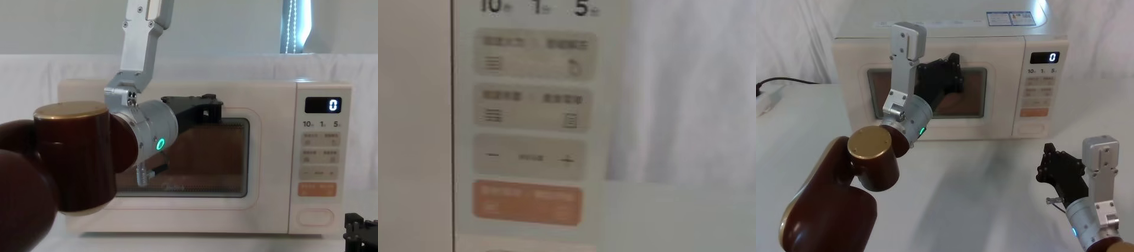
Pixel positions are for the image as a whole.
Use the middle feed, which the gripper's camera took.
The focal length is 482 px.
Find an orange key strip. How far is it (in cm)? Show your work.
Position in the image: (526, 204)
Edges: (471, 197), (581, 207)
Apparent size = √((581 - 471)² + (207 - 197)²) = 110 px
Actual size ≈ 5.9 cm
Distance = focal length · actual size / apparent size = 482 · 5.9 / 110 = 25.9 cm
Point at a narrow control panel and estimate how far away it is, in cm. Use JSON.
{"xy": [541, 95], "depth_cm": 23.6}
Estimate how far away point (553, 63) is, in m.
0.23
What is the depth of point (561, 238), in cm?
26.5
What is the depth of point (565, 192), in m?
0.25
